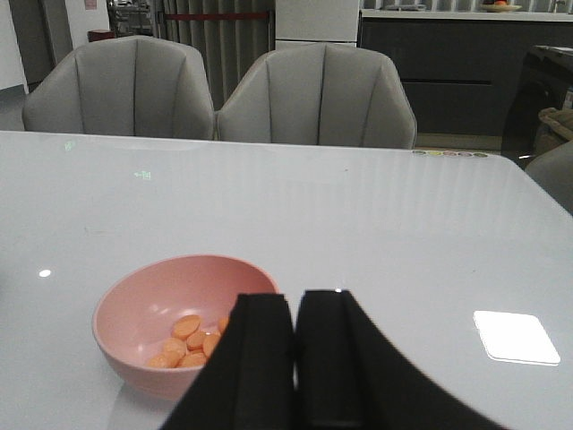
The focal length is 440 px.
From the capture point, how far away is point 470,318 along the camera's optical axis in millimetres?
406

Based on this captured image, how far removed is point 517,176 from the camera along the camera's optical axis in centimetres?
73.6

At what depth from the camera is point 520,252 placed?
515mm

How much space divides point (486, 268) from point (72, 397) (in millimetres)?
414

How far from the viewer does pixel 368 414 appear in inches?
2.89

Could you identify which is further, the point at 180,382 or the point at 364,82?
the point at 364,82

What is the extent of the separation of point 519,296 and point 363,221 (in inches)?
7.96

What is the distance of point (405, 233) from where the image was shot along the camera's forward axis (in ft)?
1.815

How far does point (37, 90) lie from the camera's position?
1119 mm

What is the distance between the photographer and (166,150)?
836mm

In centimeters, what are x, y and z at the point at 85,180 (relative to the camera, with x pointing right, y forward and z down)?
(-31.1, 69.6, -3.8)

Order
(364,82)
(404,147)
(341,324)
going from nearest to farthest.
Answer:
1. (341,324)
2. (404,147)
3. (364,82)

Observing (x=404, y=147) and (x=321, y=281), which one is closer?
(x=321, y=281)

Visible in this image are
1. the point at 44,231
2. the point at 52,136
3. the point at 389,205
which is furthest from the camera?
the point at 52,136

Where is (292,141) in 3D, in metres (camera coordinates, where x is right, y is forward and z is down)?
(0.022, 1.158, -0.165)

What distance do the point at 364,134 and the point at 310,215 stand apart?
562mm

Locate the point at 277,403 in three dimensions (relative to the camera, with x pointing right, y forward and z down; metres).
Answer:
(-0.001, 0.074, 0.033)

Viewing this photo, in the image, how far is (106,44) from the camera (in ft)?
3.847

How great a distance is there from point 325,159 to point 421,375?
730 mm

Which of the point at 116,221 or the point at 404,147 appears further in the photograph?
the point at 404,147

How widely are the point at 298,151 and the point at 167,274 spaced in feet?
1.650

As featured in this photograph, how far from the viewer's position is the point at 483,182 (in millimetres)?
709
